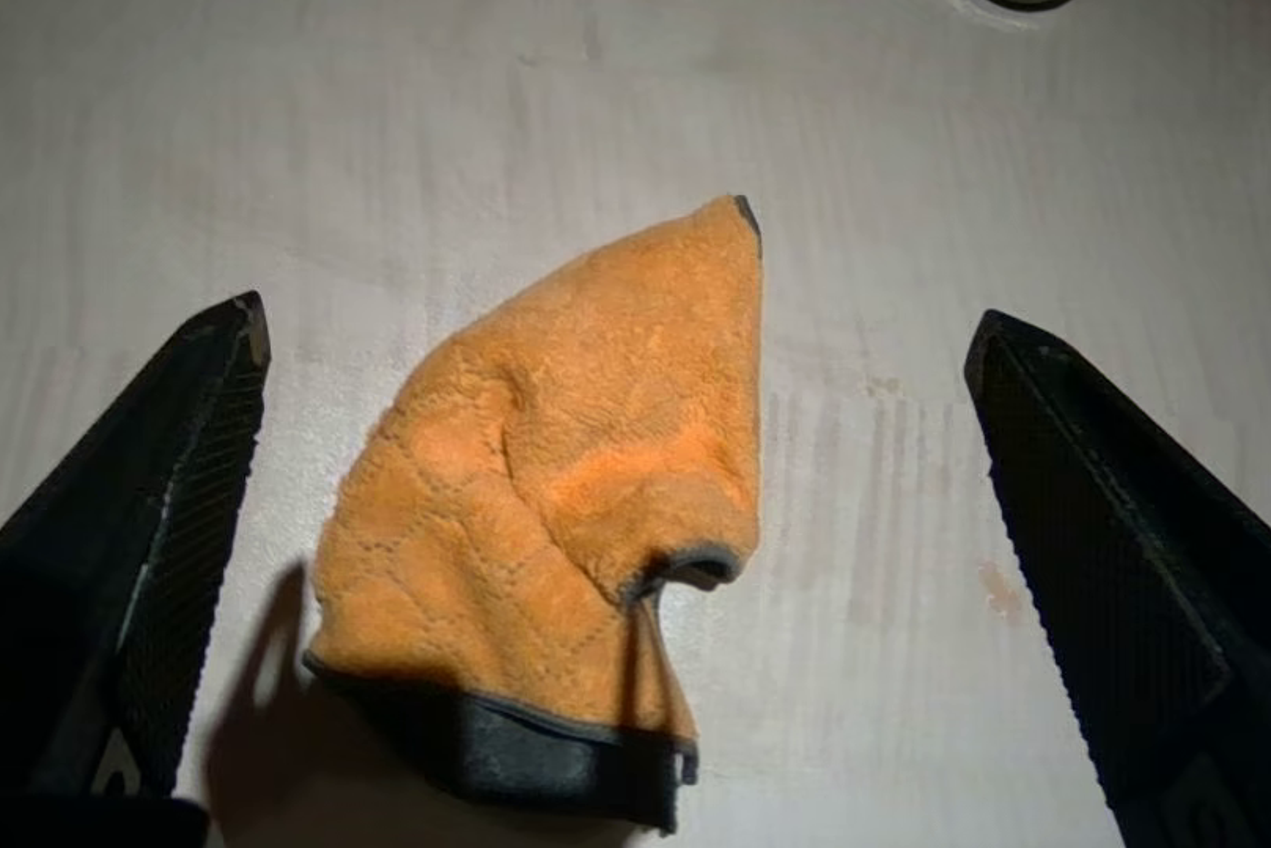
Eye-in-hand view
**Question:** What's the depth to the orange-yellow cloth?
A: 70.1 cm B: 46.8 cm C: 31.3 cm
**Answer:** C

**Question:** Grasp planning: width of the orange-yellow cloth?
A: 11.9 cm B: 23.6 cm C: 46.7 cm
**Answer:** A

